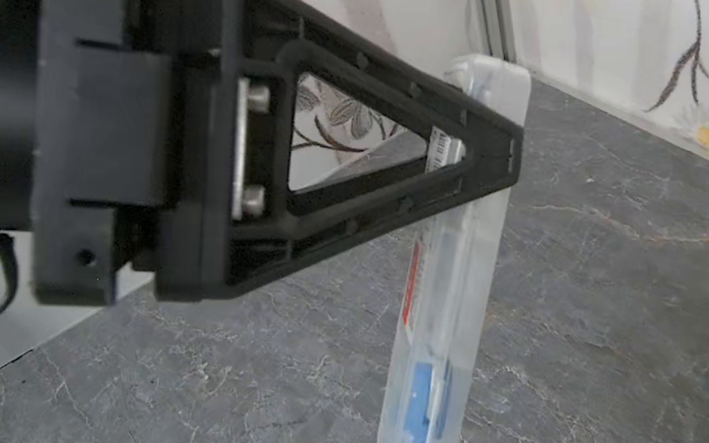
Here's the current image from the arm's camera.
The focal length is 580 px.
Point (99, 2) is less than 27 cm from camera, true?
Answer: Yep.
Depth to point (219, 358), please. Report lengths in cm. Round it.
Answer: Approximately 56 cm.
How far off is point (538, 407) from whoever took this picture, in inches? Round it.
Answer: Roughly 17 in.
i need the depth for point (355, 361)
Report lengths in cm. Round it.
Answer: Around 51 cm.
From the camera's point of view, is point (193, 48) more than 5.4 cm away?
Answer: Yep.
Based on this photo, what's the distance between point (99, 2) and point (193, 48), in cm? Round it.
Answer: Looks like 2 cm.
